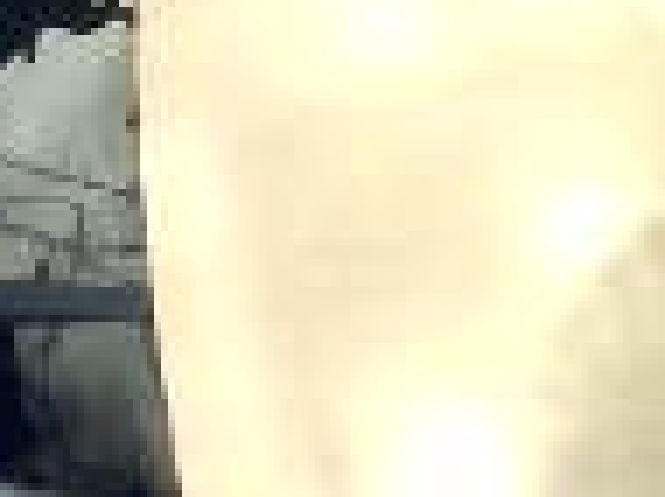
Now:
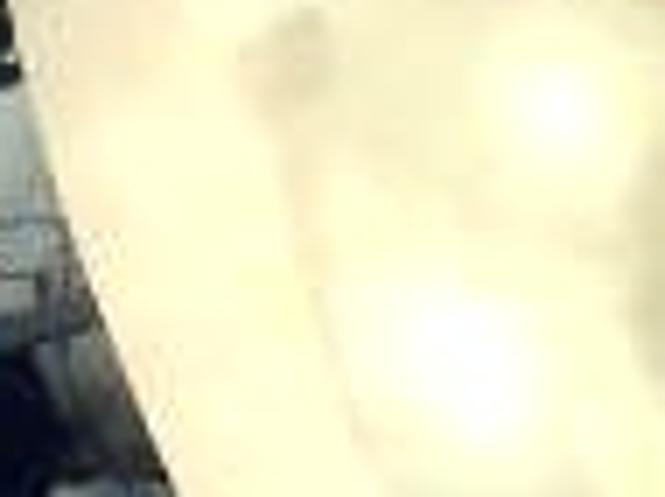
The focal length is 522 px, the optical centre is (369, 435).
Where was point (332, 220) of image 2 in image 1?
[573, 129]
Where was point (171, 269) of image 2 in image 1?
[282, 167]
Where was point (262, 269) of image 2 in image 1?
[438, 180]
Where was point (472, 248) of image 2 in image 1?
out of view
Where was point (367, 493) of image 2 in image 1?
out of view
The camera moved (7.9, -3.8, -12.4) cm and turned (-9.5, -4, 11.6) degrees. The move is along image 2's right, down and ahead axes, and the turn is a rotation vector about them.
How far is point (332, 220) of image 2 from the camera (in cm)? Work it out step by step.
Same point in image 1: (573, 129)
Lens distortion: too large to triangulate
Estimated depth ≈ 26.6 cm
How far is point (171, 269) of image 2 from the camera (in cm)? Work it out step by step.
Same point in image 1: (282, 167)
Lens distortion: too large to triangulate
Estimated depth ≈ 32.6 cm
